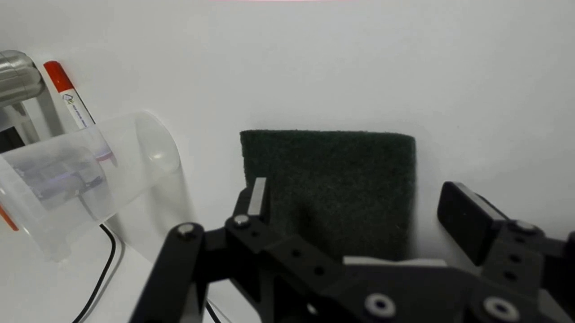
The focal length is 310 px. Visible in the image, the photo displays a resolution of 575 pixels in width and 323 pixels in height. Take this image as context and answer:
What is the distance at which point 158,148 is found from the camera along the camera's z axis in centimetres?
30.2

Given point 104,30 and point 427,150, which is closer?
point 427,150

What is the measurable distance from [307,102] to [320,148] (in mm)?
29

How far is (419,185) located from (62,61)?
0.43 meters

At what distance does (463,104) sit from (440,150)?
2.5 cm

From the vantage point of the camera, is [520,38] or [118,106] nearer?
[520,38]

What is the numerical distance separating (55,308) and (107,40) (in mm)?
494

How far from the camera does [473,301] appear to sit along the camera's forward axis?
0.07 meters

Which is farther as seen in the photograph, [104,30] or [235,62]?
[104,30]

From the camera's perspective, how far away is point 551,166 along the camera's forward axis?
12.6 centimetres

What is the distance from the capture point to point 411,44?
0.14 meters

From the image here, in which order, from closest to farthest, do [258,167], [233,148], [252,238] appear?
[252,238], [258,167], [233,148]

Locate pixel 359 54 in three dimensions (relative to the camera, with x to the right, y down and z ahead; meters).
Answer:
(0.038, -0.053, 0.152)

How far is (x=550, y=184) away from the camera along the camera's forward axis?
0.13m

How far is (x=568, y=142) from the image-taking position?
0.12m

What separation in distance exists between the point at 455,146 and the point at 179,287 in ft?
0.43

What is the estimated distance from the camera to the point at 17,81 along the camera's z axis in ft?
1.45

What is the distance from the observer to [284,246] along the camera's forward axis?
9.7 cm

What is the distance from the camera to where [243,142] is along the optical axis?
227 millimetres

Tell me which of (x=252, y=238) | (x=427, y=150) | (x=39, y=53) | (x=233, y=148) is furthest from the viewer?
(x=39, y=53)

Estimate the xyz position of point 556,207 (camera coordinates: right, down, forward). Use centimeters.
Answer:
(11.7, 2.0, 13.2)

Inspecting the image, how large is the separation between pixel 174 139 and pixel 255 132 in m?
0.13

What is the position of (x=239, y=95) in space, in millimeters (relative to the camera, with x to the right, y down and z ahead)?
(-31, -47, 218)
